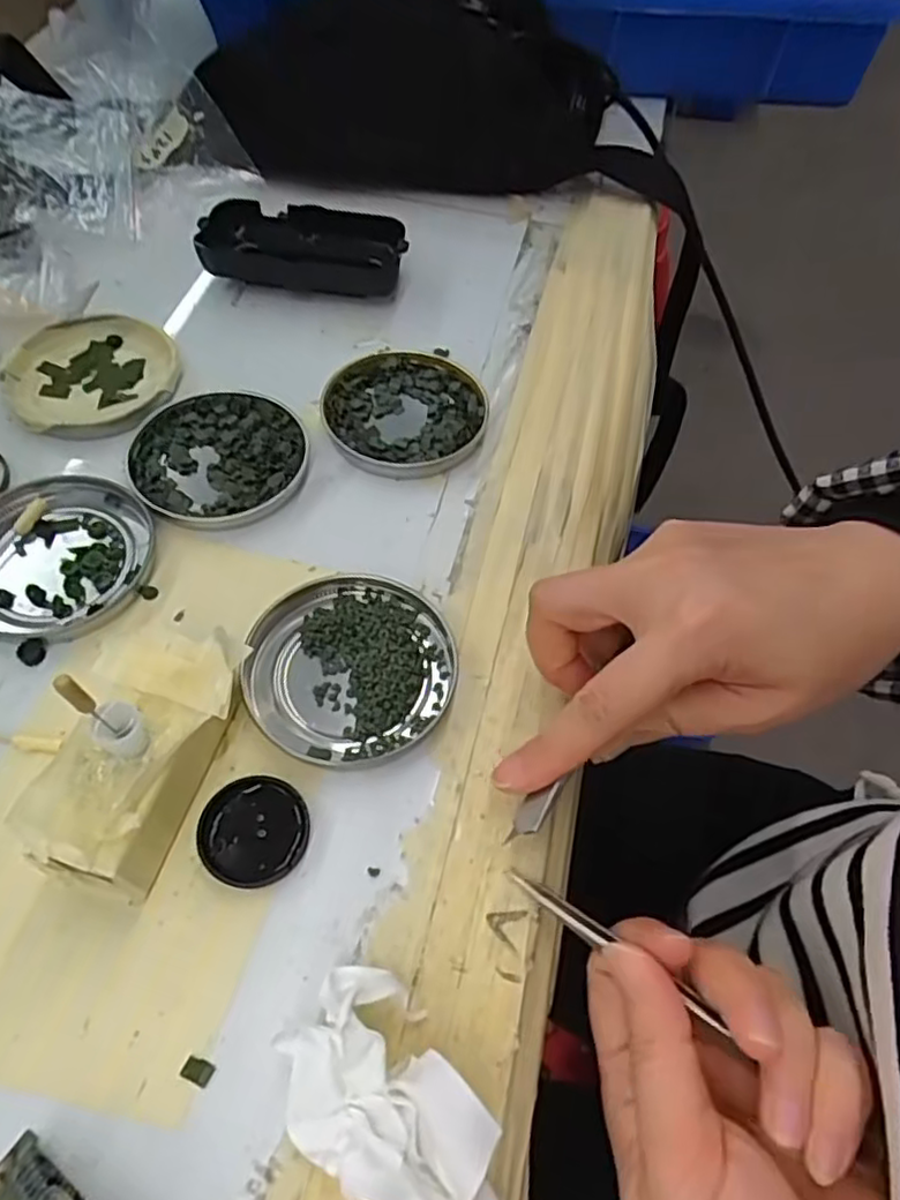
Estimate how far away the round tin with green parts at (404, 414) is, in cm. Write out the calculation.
Endpoints: (320, 414), (488, 414)
Real size ≈ 8.2 cm
Apparent size = 488 - 320 = 168 px
Focal length ≈ 730 px
Depth = focal length × real size / apparent size = 730 × 8.2 / 168 = 35.6 cm
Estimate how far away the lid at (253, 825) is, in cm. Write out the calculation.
Endpoints: (196, 832), (310, 832)
Real size ≈ 3.9 cm
Apparent size = 310 - 196 = 114 px
Depth = focal length × real size / apparent size = 730 × 3.9 / 114 = 25.0 cm
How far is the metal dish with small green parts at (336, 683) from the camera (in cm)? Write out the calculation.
Endpoints: (240, 671), (457, 671)
Real size ≈ 8.3 cm
Apparent size = 457 - 240 = 217 px
Depth = focal length × real size / apparent size = 730 × 8.3 / 217 = 27.9 cm
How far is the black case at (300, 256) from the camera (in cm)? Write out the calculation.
Endpoints: (195, 233), (400, 264)
Real size ≈ 11.6 cm
Apparent size = √((400 - 195)² + (264 - 233)²) = 207 px
Depth = focal length × real size / apparent size = 730 × 11.6 / 207 = 40.9 cm
